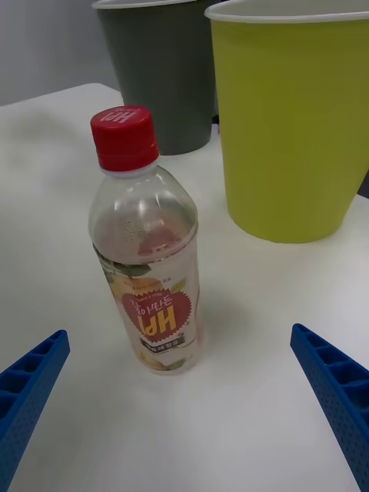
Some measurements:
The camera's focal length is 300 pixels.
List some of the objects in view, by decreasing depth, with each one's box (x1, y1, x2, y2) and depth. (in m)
- dark gray bucket: [93, 0, 215, 155]; 0.443 m
- yellow-green bucket: [205, 0, 369, 242]; 0.239 m
- plastic bottle: [89, 106, 203, 374]; 0.160 m

